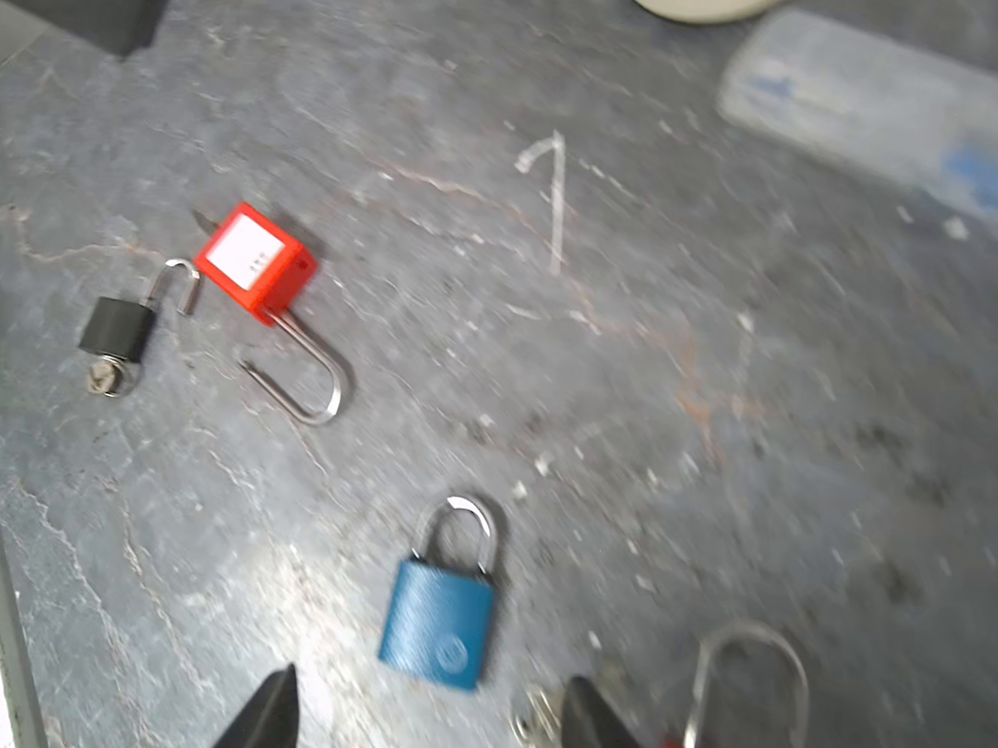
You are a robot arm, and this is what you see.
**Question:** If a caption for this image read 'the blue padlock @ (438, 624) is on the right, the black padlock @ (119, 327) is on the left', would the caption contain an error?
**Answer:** No.

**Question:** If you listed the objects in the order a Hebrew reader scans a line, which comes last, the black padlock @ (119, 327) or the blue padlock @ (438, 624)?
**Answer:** The black padlock.

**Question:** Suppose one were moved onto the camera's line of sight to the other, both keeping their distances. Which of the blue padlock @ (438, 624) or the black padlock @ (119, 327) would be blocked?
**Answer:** The black padlock.

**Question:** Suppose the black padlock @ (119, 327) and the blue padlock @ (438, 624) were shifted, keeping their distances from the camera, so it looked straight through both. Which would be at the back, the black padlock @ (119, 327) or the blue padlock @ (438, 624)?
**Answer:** The black padlock.

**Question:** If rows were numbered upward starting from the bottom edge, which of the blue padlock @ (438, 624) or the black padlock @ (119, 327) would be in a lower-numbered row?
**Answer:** The blue padlock.

